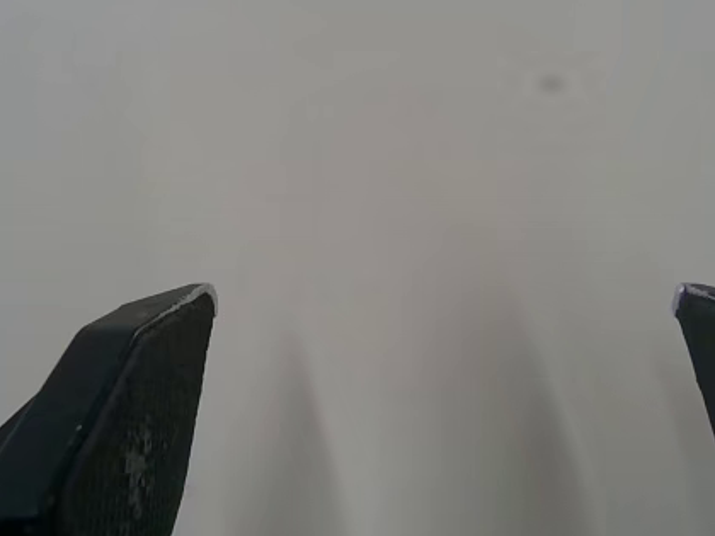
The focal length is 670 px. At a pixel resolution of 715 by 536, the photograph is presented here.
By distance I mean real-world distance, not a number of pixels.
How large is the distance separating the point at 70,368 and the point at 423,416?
81mm

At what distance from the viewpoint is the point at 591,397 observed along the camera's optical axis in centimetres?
13.2

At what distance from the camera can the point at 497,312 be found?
0.142m

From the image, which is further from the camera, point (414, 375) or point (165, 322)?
point (414, 375)

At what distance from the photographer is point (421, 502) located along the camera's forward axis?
0.129 meters

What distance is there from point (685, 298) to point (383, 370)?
0.210 feet

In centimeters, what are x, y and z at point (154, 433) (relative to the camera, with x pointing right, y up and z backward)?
(-2.2, -1.8, -7.5)

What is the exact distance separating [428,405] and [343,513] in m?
0.026

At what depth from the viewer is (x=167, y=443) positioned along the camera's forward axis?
0.262 ft

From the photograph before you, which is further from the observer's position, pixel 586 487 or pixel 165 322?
pixel 586 487

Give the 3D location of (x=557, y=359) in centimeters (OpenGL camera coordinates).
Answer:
(4.1, -1.9, -13.6)

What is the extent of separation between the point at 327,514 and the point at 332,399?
0.072 ft

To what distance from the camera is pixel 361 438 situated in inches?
5.31

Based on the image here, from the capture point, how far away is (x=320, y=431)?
0.136 metres

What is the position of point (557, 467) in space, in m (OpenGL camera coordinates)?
(0.038, -0.038, -0.128)

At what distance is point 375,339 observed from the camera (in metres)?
0.143

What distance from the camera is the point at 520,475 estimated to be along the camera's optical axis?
12.8 cm

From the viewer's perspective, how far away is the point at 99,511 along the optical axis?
0.206ft

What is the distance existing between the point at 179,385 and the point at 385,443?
0.197 ft
